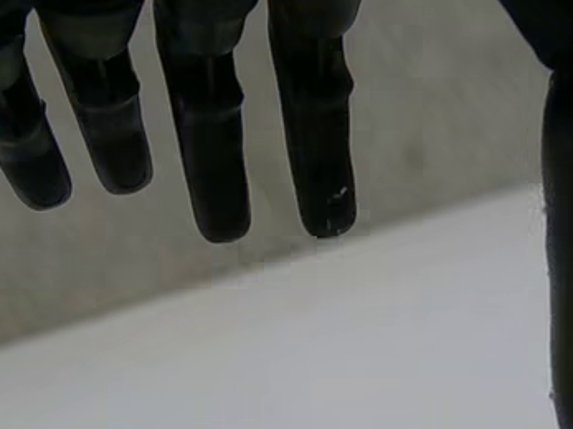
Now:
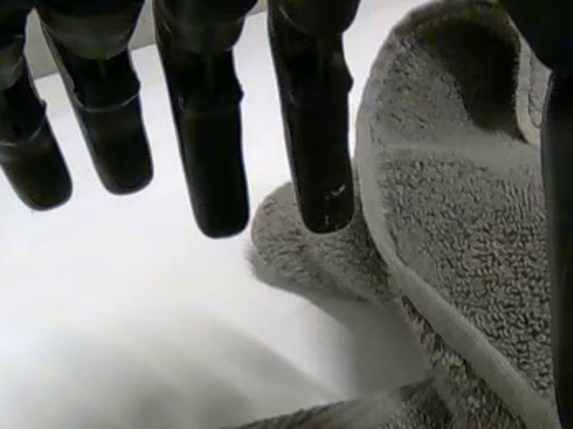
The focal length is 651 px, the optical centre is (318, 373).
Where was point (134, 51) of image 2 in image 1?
[406, 225]
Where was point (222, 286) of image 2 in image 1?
out of view
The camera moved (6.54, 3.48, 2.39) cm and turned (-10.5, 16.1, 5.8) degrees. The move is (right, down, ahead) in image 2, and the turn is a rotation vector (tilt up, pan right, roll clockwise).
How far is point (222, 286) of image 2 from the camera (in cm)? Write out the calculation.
In image 1: out of view, so can't triangulate
Estimated depth ≈ 27.2 cm
